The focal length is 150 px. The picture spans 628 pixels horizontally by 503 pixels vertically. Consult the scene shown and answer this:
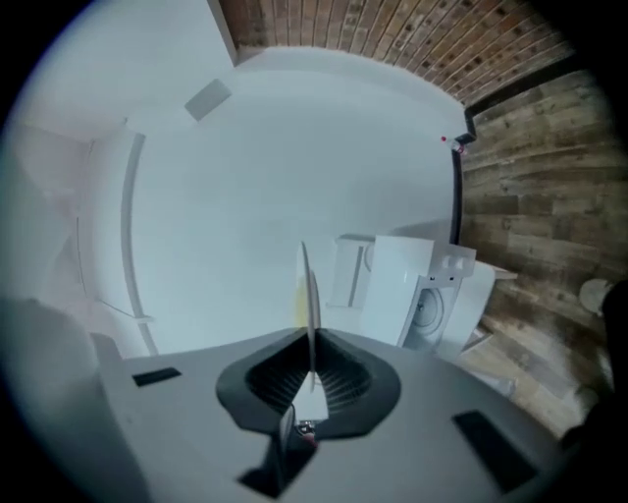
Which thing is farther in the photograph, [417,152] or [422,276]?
[417,152]

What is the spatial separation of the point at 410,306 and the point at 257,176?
2.450ft

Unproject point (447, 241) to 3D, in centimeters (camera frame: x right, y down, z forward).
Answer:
(78.6, -6.2, 70.3)

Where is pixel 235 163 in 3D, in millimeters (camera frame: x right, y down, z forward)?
(-357, -396, 562)

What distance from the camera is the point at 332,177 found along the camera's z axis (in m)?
0.60

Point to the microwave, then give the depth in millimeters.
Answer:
(432, 294), 490 millimeters

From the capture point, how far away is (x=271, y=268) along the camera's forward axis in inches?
25.95

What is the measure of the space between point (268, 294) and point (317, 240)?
1.150 ft

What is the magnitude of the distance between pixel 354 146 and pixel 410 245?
509 mm

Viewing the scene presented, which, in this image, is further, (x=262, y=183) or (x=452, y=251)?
(x=262, y=183)

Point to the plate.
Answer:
(310, 290)

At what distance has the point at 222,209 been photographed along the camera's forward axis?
59.3cm

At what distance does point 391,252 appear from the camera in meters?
0.50

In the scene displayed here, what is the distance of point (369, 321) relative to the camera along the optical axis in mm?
592

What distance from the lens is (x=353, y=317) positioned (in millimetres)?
731

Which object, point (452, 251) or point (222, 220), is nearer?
point (452, 251)

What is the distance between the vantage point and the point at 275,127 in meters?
0.55

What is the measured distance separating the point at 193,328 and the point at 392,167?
142.3 centimetres

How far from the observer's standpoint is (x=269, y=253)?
646 mm
